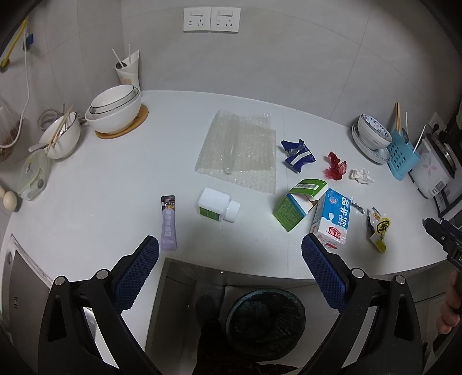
Give three numbers, x, y, z, in metres: the position of the white tissue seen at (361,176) relative to the camera, with axes x right, y down, z forward. Answer: [0.354, -0.036, 0.380]
